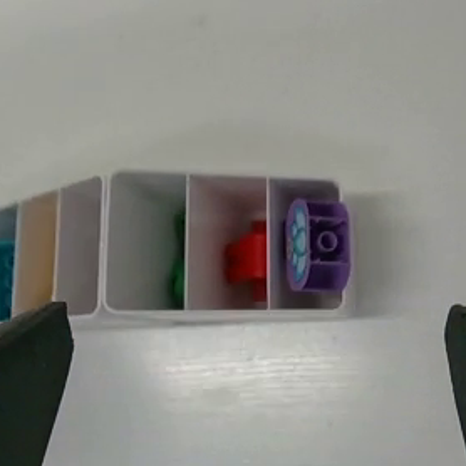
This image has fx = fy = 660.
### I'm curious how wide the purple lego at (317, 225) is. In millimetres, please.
43 millimetres.

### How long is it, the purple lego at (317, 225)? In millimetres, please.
62 millimetres.

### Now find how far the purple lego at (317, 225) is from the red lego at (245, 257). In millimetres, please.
65 millimetres.

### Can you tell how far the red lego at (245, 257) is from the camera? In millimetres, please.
482 millimetres.

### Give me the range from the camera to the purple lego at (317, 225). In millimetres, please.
449 millimetres.

